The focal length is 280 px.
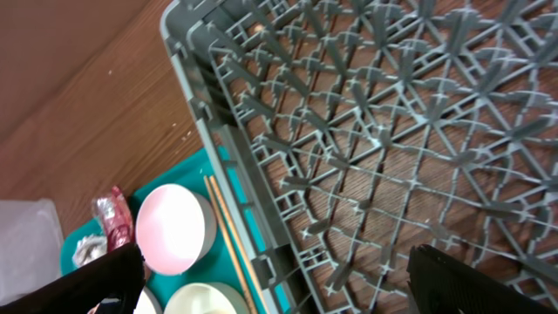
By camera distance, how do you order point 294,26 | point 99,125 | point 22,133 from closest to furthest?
1. point 294,26
2. point 99,125
3. point 22,133

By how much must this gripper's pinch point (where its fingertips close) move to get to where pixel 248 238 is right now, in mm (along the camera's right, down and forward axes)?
(-27, 46, 182)

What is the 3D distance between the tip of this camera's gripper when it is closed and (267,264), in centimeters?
21.2

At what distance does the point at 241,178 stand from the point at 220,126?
0.072 m

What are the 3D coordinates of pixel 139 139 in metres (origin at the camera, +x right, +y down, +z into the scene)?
(-0.240, -0.028, 0.497)

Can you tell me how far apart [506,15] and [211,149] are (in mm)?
331

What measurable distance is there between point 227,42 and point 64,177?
0.457 metres

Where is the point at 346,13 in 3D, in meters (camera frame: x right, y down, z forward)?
(0.089, -0.181, 0.358)

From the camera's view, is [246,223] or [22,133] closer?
[246,223]

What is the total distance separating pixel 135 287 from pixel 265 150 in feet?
0.957

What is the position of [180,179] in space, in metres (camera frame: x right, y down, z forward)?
(-0.152, 0.037, 0.445)

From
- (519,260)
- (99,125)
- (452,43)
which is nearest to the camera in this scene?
(519,260)

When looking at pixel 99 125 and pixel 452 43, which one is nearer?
pixel 452 43

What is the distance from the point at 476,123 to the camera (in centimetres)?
28.4

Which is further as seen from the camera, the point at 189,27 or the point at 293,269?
the point at 189,27

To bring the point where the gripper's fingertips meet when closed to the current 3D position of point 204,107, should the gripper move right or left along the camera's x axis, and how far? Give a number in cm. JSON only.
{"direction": "left", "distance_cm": 8.6}

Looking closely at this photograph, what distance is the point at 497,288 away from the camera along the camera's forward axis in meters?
0.063

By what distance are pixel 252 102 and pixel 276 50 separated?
0.292 feet

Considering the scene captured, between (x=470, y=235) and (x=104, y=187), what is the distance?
0.566m

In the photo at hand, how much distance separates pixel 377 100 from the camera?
1.085ft

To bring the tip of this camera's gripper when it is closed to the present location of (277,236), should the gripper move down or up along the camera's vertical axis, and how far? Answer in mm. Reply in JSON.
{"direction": "down", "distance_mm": 57}

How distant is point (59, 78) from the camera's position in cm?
62.0

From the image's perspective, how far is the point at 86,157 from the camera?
0.550m

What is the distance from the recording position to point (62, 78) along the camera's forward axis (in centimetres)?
61.6

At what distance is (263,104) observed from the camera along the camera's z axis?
13.67 inches

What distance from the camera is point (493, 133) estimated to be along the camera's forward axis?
0.282 metres

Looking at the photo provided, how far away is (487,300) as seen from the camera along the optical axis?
0.061 meters
